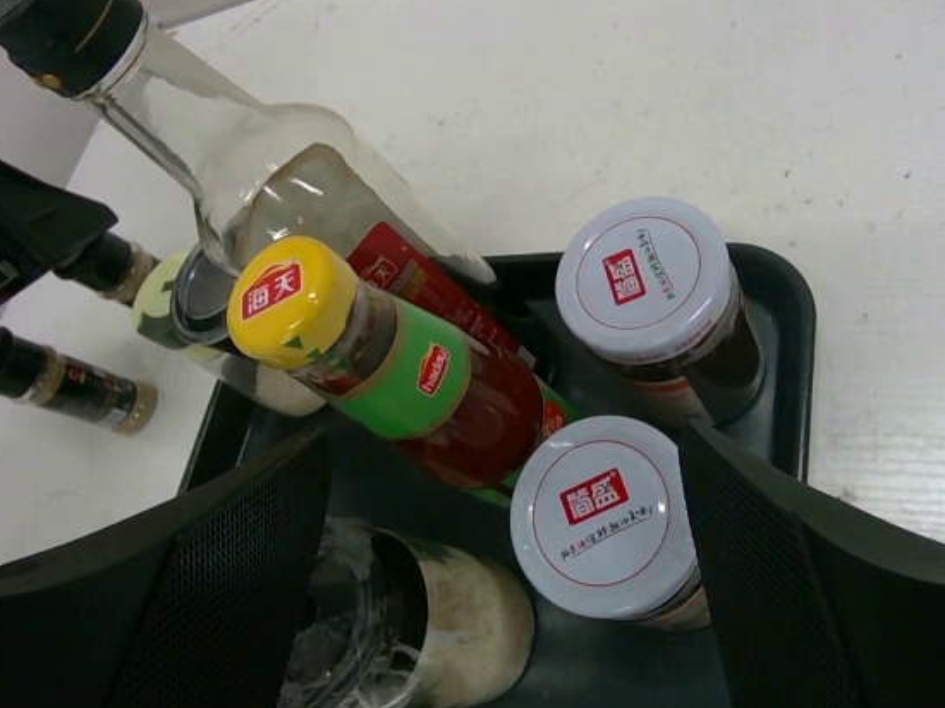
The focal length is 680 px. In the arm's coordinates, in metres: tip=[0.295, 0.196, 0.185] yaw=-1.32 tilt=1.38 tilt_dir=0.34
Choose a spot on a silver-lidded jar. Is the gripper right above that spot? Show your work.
Silver-lidded jar: pixel (600, 518)
Going straight down, the gripper lands at: (613, 512)
Offset right in the picture ≈ -0.004 m
Offset up in the picture ≈ -0.001 m
Picture right, in the arm's axes = (cos(yaw), sin(yaw)) = (cos(-1.32), sin(-1.32)) = (0.248, -0.969)
Picture up, in the arm's axes = (-sin(yaw), cos(yaw)) = (0.969, 0.248)
Move = offset right * picture right + offset up * picture up = -0.004 * (0.248, -0.969) + (-0.001) * (0.969, 0.248) = (-0.002, 0.004) m
Goal = tip + move = (0.295, 0.196) + (-0.002, 0.004) = (0.293, 0.200) m
Length of the move = sqrt((-0.002)^2 + 0.004^2) = 0.004 m
Lined up (within 0.02 m)? 0.004 < 0.02, so yes
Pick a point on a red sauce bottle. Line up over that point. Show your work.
Red sauce bottle: pixel (437, 378)
Going straight down, the gripper lands at: (613, 512)
Offset right in the picture ≈ -0.035 m
Offset up in the picture ≈ 0.033 m
Picture right, in the arm's axes = (cos(yaw), sin(yaw)) = (cos(-1.32), sin(-1.32)) = (0.248, -0.969)
Picture up, in the arm's axes = (-sin(yaw), cos(yaw)) = (0.969, 0.248)
Move = offset right * picture right + offset up * picture up = -0.035 * (0.248, -0.969) + 0.033 * (0.969, 0.248) = (0.023, 0.042) m
Goal = tip + move = (0.295, 0.196) + (0.023, 0.042) = (0.318, 0.238) m
Length of the move = sqrt(0.023^2 + 0.042^2) = 0.048 m
Lined up before the move (within 0.02 m)? 0.048 >= 0.02, so no
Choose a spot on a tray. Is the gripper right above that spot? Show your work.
Tray: pixel (782, 301)
Going straight down, the gripper lands at: (613, 512)
Offset right in the picture ≈ 0.057 m
Offset up in the picture ≈ 0.104 m
Picture right, in the arm's axes = (cos(yaw), sin(yaw)) = (cos(-1.32), sin(-1.32)) = (0.248, -0.969)
Picture up, in the arm's axes = (-sin(yaw), cos(yaw)) = (0.969, 0.248)
Move = offset right * picture right + offset up * picture up = 0.057 * (0.248, -0.969) + 0.104 * (0.969, 0.248) = (0.115, -0.029) m
Goal = tip + move = (0.295, 0.196) + (0.115, -0.029) = (0.410, 0.167) m
Length of the move = sqrt(0.115^2 + (-0.029)^2) = 0.119 m
Lined up (within 0.02 m)? 0.119 >= 0.02, so no
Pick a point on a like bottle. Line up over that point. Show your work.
Like bottle: pixel (52, 377)
Going straight down, the gripper lands at: (613, 512)
Offset right in the picture ≈ -0.365 m
Offset up in the picture ≈ 0.132 m
Picture right, in the arm's axes = (cos(yaw), sin(yaw)) = (cos(-1.32), sin(-1.32)) = (0.248, -0.969)
Picture up, in the arm's axes = (-sin(yaw), cos(yaw)) = (0.969, 0.248)
Move = offset right * picture right + offset up * picture up = -0.365 * (0.248, -0.969) + 0.132 * (0.969, 0.248) = (0.037, 0.386) m
Goal = tip + move = (0.295, 0.196) + (0.037, 0.386) = (0.332, 0.582) m
Length of the move = sqrt(0.037^2 + 0.386^2) = 0.388 m
Lined up before the move (within 0.02 m)? 0.388 >= 0.02, so no
